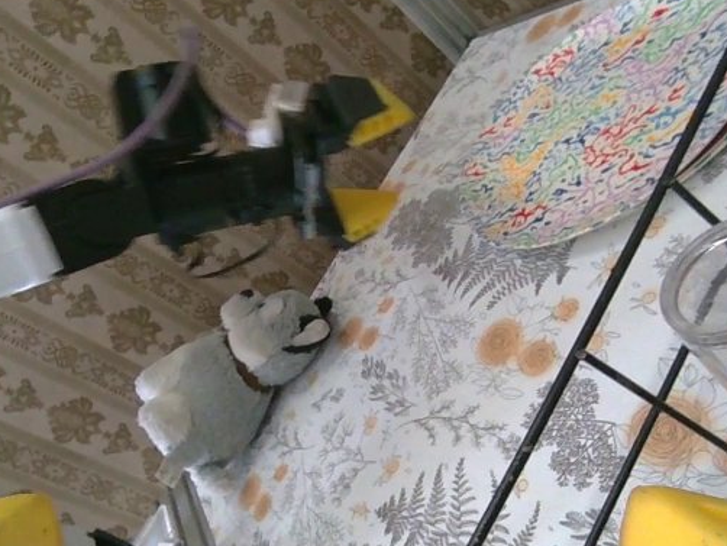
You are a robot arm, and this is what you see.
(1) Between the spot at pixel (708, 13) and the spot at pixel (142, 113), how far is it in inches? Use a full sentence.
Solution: Measured point to point, the spot at pixel (142, 113) and the spot at pixel (708, 13) are 16.5in apart.
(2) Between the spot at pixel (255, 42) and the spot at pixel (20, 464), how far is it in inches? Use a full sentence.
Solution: Measured point to point, the spot at pixel (20, 464) and the spot at pixel (255, 42) are 24.6in apart.
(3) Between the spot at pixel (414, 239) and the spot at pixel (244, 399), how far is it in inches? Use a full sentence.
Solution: Measured point to point, the spot at pixel (244, 399) and the spot at pixel (414, 239) are 10.1in apart.
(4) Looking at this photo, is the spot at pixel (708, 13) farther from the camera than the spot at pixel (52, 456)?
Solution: no
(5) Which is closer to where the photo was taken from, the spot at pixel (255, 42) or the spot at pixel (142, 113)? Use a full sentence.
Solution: Comparing how far the spot at pixel (255, 42) and the spot at pixel (142, 113) are from the camera, the nearer is the spot at pixel (142, 113).
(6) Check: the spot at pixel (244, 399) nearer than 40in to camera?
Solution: yes
